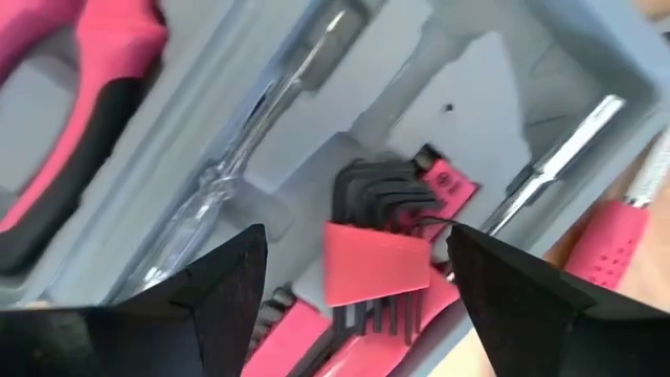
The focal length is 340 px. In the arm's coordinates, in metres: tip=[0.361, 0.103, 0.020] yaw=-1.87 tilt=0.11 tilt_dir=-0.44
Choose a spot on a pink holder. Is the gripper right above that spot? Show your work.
Pink holder: at (393, 251)
Where the gripper would land: (364, 236)
Error right in the picture ≈ 0.010 m
Error up in the picture ≈ -0.006 m
Picture right, in the arm's axes = (cos(yaw), sin(yaw)) = (cos(-1.87), sin(-1.87)) = (-0.295, -0.956)
Picture up, in the arm's axes = (-sin(yaw), cos(yaw)) = (0.956, -0.295)
Move = error right * picture right + error up * picture up = 0.010 * (-0.295, -0.956) + (-0.006) * (0.956, -0.295) = (-0.009, -0.008) m
New position = tip + move = (0.361, 0.103) + (-0.009, -0.008) = (0.352, 0.095) m
Length of the move = sqrt((-0.009)^2 + (-0.008)^2) = 0.012 m
Lined up (within 0.02 m)? 0.012 < 0.02, so yes
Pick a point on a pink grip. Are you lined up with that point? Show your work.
Pink grip: at (618, 246)
Where the gripper would land: (364, 236)
Error right in the picture ≈ 0.114 m
Error up in the picture ≈ -0.015 m
Picture right, in the arm's axes = (cos(yaw), sin(yaw)) = (cos(-1.87), sin(-1.87)) = (-0.295, -0.956)
Picture up, in the arm's axes = (-sin(yaw), cos(yaw)) = (0.956, -0.295)
Move = error right * picture right + error up * picture up = 0.114 * (-0.295, -0.956) + (-0.015) * (0.956, -0.295) = (-0.048, -0.105) m
New position = tip + move = (0.361, 0.103) + (-0.048, -0.105) = (0.313, -0.002) m
Length of the move = sqrt((-0.048)^2 + (-0.105)^2) = 0.115 m
Lined up (within 0.02 m)? 0.115 >= 0.02, so no
